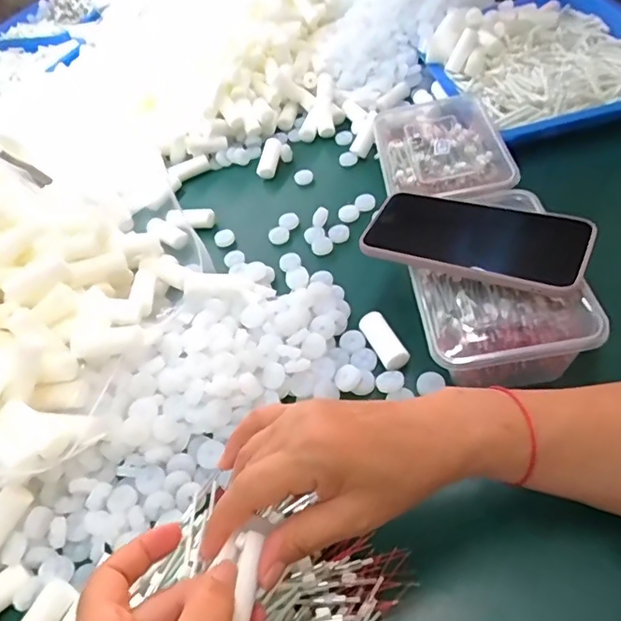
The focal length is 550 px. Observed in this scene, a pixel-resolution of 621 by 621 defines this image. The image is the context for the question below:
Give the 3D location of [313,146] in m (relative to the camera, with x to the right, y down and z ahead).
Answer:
(0.004, -0.206, 0.689)

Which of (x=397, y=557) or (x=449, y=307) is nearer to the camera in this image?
(x=397, y=557)

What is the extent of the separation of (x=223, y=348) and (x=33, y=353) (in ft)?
0.448

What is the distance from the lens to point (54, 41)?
1090mm

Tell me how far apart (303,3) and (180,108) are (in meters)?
0.285

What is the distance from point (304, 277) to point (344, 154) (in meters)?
0.202

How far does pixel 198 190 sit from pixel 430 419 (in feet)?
1.611

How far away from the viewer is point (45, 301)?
42.4 centimetres

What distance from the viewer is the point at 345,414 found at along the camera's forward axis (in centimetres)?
27.7

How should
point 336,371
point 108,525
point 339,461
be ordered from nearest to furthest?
point 339,461 → point 108,525 → point 336,371

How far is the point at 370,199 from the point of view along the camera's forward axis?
0.571m

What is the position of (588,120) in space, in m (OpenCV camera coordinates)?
(0.285, -0.195, 0.562)

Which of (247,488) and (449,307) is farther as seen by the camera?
(449,307)

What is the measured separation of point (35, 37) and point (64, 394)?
3.337ft

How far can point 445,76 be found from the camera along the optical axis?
0.672 meters

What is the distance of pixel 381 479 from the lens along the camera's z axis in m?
0.263

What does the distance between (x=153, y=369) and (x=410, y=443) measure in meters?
0.238

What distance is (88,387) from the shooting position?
422mm

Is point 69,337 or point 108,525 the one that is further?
point 69,337

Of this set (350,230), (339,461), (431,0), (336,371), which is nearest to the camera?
(339,461)

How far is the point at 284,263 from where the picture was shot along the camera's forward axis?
1.743ft

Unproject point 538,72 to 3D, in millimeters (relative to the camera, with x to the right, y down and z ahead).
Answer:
(254, -266, 613)

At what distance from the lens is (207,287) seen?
1.587 feet
